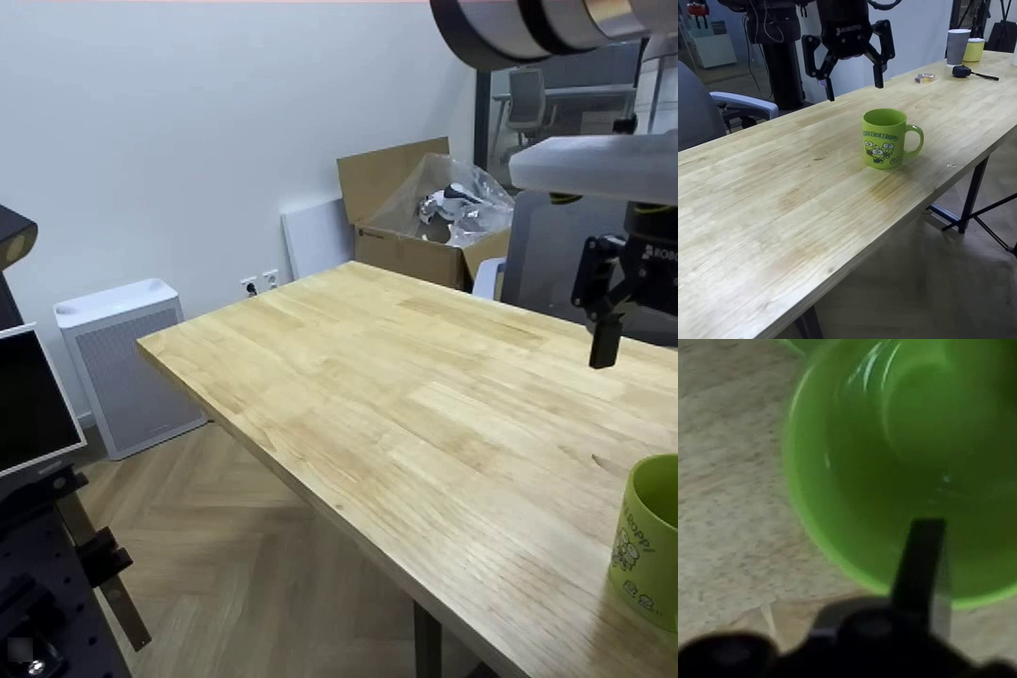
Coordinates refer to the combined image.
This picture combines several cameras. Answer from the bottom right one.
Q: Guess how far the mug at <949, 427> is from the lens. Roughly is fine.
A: 30 centimeters
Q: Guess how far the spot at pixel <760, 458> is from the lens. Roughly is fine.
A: 33 centimeters
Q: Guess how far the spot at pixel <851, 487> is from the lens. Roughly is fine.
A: 26 centimeters
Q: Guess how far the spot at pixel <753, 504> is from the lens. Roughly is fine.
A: 34 centimeters
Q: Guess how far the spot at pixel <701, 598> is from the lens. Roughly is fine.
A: 36 centimeters
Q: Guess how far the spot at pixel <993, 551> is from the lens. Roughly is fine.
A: 25 centimeters
